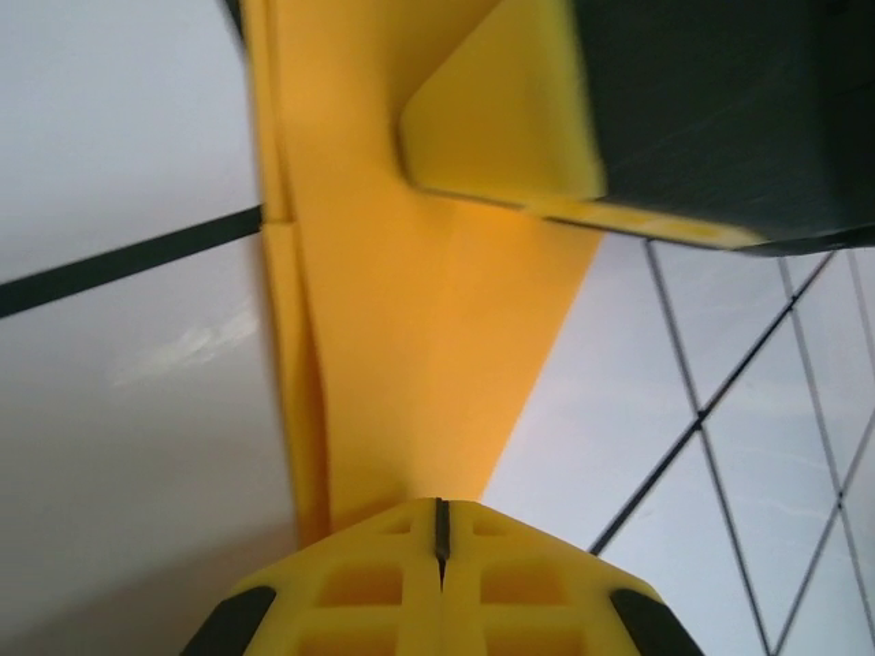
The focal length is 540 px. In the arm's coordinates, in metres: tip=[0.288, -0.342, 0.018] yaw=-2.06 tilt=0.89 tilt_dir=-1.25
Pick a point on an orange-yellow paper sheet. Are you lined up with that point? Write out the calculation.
Orange-yellow paper sheet: pixel (420, 304)
Spot straight below the gripper: (410, 519)
Offset right in the picture ≈ 0.001 m
Offset up in the picture ≈ 0.041 m
Picture right, in the arm's axes = (cos(yaw), sin(yaw)) = (cos(-2.06), sin(-2.06)) = (-0.470, -0.883)
Picture up, in the arm's axes = (-sin(yaw), cos(yaw)) = (0.883, -0.470)
Move = offset right * picture right + offset up * picture up = 0.001 * (-0.470, -0.883) + 0.041 * (0.883, -0.470) = (0.036, -0.020) m
Target = tip + move = (0.288, -0.342) + (0.036, -0.020) = (0.324, -0.362) m
Length of the move = sqrt(0.036^2 + (-0.020)^2) = 0.041 m
Lined up (within 0.02 m)? 0.041 >= 0.02, so no
